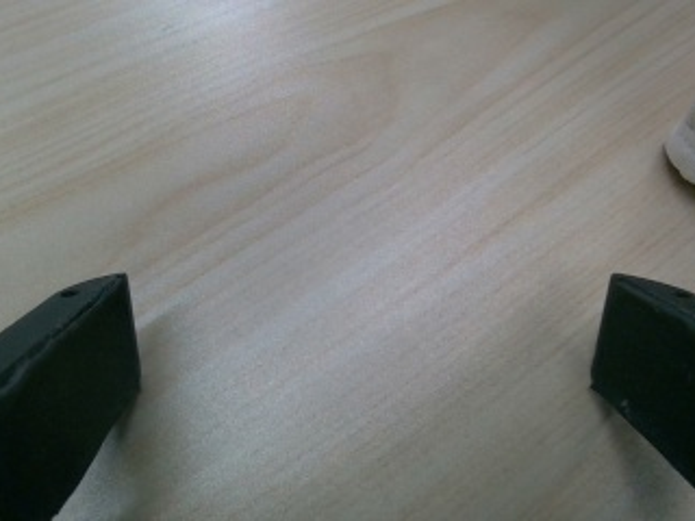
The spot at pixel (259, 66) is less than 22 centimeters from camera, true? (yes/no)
yes

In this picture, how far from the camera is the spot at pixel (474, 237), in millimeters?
118 millimeters

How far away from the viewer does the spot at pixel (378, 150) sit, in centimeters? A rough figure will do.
13 centimeters

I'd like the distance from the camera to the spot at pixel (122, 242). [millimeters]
113 millimeters

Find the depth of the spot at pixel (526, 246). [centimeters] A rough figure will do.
12 centimeters

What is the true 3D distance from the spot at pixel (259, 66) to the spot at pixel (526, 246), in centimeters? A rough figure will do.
9 centimeters

